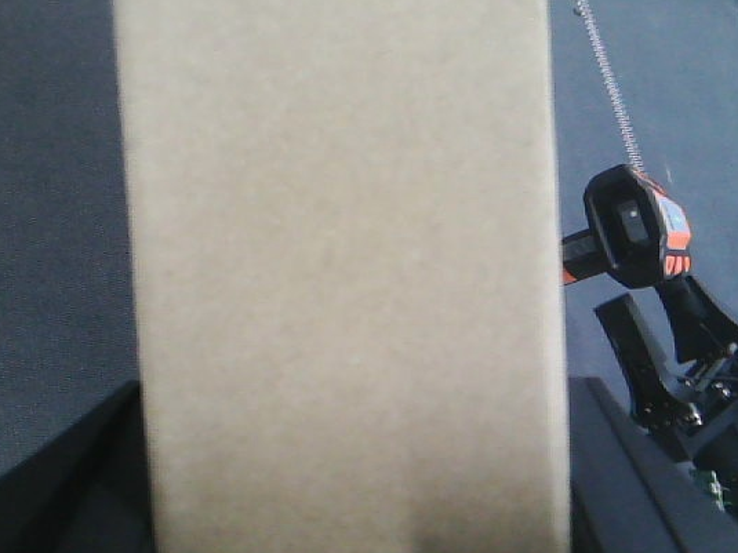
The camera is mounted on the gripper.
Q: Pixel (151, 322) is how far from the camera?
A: About 73 mm
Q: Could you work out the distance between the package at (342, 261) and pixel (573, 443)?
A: About 35 mm
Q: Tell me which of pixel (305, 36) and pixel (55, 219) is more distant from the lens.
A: Pixel (55, 219)
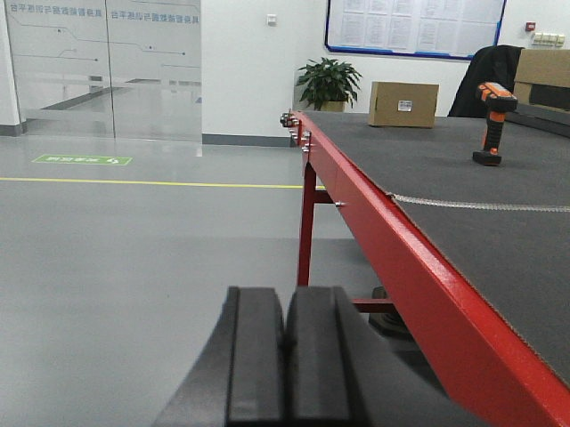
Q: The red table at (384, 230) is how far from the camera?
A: About 710 mm
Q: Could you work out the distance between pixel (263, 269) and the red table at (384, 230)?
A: About 1392 mm
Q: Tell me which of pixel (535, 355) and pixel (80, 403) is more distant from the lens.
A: Pixel (80, 403)
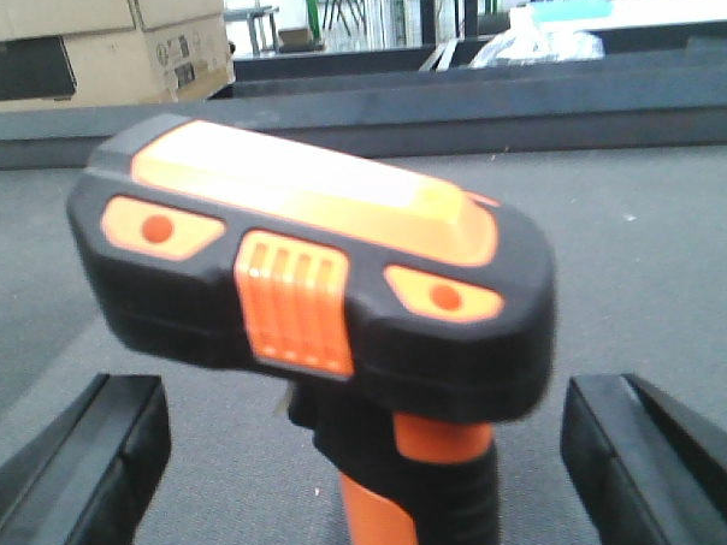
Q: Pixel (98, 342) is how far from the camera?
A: About 414 mm
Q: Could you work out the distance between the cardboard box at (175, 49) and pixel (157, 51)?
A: About 48 mm
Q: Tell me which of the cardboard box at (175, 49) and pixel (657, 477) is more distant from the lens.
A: The cardboard box at (175, 49)
